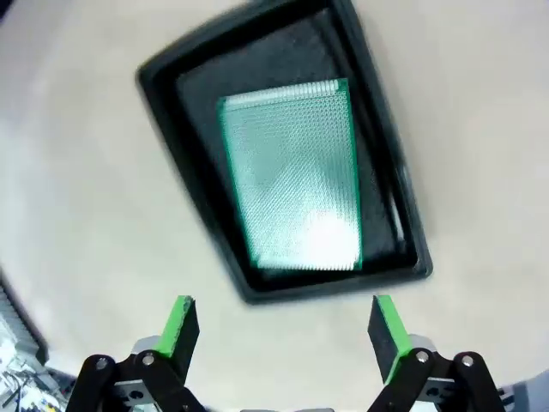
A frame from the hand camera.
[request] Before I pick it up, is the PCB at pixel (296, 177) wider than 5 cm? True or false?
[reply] true
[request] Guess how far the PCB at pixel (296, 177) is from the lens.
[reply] 0.184 m
